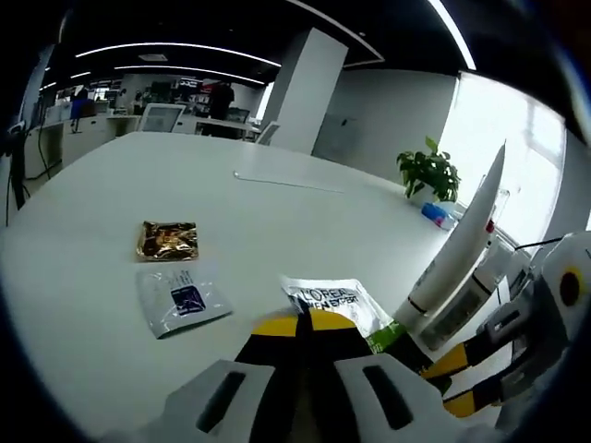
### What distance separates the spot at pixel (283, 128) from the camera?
260 centimeters

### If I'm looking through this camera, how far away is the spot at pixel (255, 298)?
15 centimeters

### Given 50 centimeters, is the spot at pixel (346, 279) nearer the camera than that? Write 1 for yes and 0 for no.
1

